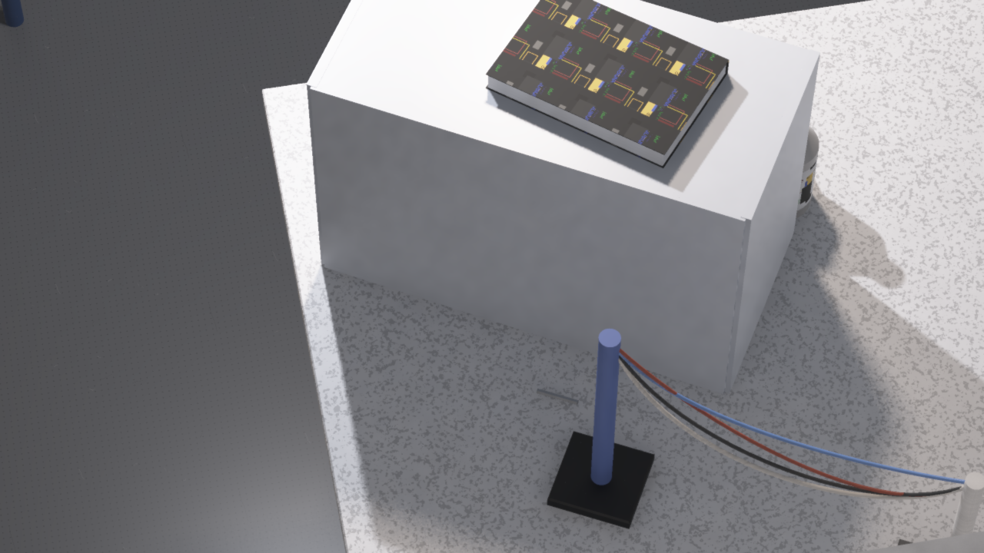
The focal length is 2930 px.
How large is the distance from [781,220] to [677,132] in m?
0.259

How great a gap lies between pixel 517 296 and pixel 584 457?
197 mm

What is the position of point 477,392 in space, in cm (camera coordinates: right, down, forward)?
(-1.7, 12.8, 323.7)

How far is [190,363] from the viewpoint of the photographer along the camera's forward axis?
13.300 ft

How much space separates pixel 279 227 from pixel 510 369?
3.283 feet

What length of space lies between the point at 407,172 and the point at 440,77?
115mm

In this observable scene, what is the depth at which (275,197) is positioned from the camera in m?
4.216

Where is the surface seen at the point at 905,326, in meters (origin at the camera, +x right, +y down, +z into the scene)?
(0.463, 0.056, 3.288)

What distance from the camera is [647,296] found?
313.8 cm

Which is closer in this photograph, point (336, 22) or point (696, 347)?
point (696, 347)

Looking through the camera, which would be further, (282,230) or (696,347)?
(282,230)

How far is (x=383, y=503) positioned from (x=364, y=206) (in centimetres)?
32.4

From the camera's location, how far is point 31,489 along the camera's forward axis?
3939 mm

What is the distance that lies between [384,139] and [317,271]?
29.2cm

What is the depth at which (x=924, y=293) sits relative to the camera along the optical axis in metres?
3.313

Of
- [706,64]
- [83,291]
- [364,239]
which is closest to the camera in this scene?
[706,64]

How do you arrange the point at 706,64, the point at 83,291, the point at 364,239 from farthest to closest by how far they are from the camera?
the point at 83,291 → the point at 364,239 → the point at 706,64

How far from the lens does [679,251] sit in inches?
120.09

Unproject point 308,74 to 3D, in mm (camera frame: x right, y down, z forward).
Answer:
(-271, -300, 4345)

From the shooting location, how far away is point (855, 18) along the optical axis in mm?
3542

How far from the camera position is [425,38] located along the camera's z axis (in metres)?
3.102

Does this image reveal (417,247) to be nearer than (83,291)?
Yes

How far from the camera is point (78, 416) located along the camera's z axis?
4004mm
